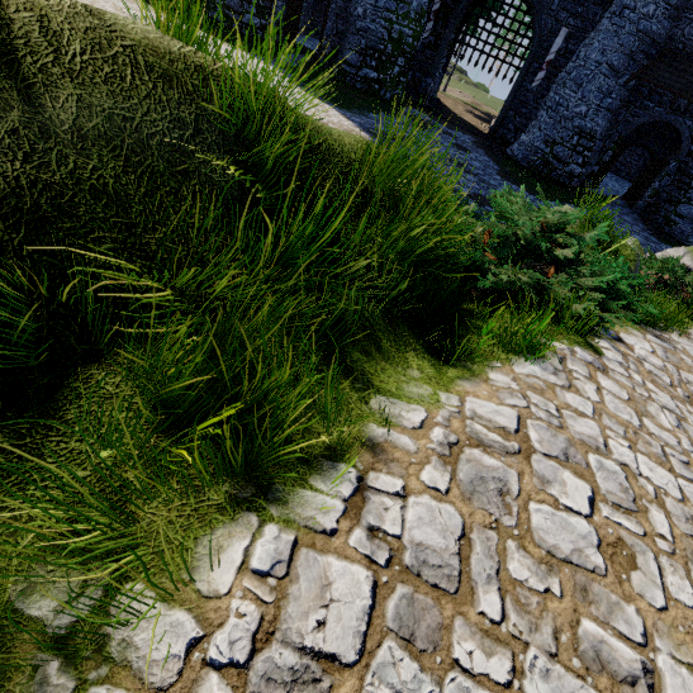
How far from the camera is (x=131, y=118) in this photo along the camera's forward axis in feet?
8.48

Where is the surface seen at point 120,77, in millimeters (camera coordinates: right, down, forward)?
(-1450, -1729, 2649)

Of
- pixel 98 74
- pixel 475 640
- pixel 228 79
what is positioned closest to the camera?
pixel 475 640

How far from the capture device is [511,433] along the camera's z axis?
260 cm

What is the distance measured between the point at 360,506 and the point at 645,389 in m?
3.57

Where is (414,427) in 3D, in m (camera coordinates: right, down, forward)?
(0.41, 0.49, 2.41)

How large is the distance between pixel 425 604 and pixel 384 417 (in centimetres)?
102

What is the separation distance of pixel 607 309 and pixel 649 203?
21.4 m

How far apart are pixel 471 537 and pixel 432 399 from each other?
951 mm

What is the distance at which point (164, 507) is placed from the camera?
5.74 ft

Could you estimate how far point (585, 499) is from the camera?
7.81 ft

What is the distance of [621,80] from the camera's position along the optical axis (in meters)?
19.1

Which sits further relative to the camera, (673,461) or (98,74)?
(673,461)

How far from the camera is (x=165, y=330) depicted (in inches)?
83.1

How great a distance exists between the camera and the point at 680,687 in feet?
5.76

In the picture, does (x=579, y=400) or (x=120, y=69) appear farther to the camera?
(x=579, y=400)

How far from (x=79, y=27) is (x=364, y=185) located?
238 centimetres

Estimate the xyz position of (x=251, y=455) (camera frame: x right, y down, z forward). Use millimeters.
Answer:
(-454, 525, 1958)

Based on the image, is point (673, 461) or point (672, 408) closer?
point (673, 461)

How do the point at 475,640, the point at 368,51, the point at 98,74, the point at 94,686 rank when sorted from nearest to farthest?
the point at 94,686
the point at 475,640
the point at 98,74
the point at 368,51

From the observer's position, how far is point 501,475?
2290 millimetres

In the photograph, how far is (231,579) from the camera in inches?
61.8

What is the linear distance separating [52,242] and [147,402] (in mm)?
964
